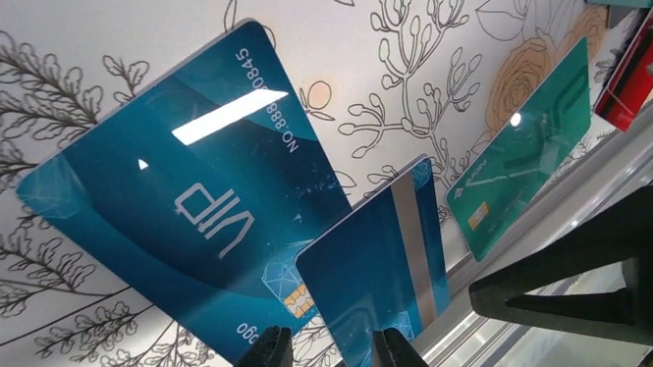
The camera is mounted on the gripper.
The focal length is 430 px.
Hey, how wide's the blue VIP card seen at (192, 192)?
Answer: 5.3 centimetres wide.
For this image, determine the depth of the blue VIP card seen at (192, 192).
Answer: About 9.1 centimetres from the camera.
